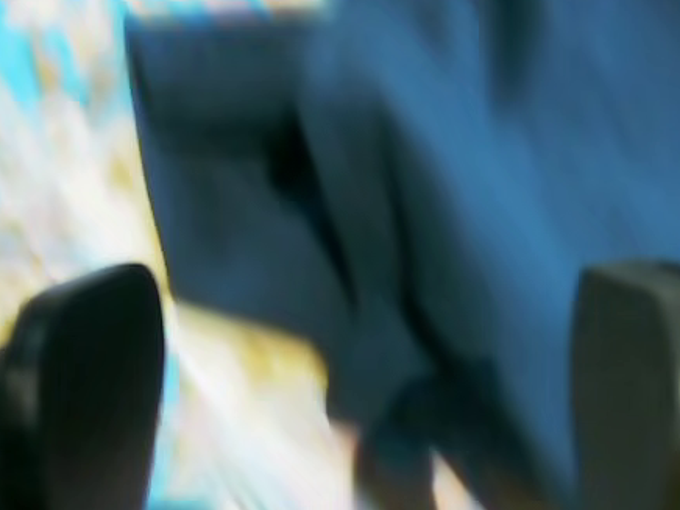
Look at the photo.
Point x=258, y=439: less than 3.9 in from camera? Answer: No
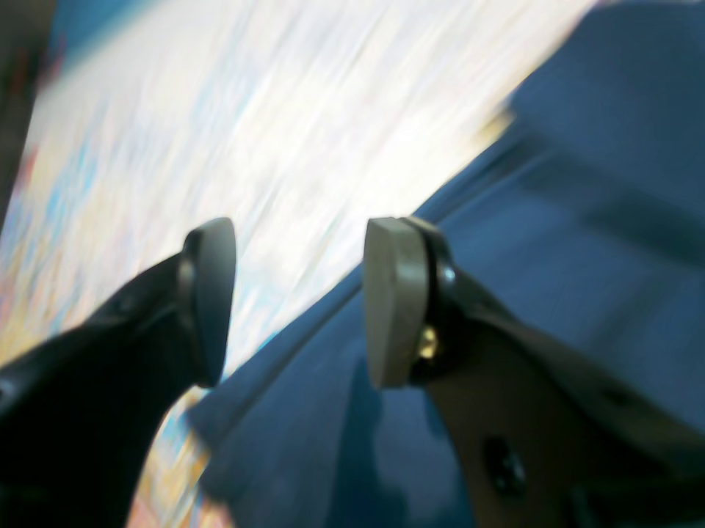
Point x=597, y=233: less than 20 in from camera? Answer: Yes
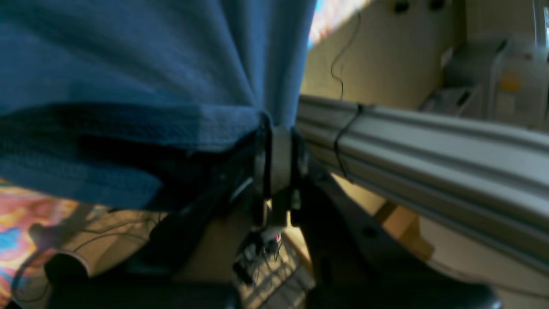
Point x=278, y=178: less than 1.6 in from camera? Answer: No
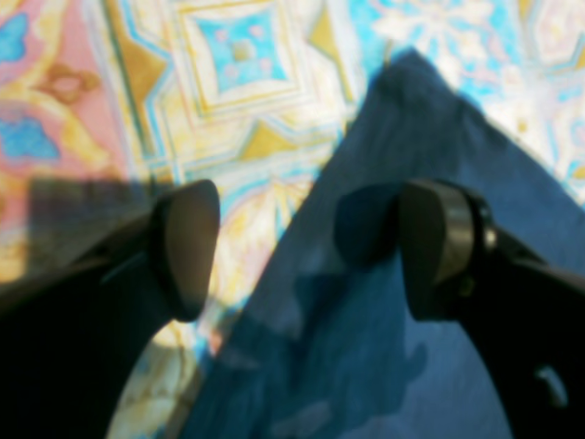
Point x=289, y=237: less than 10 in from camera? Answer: Yes
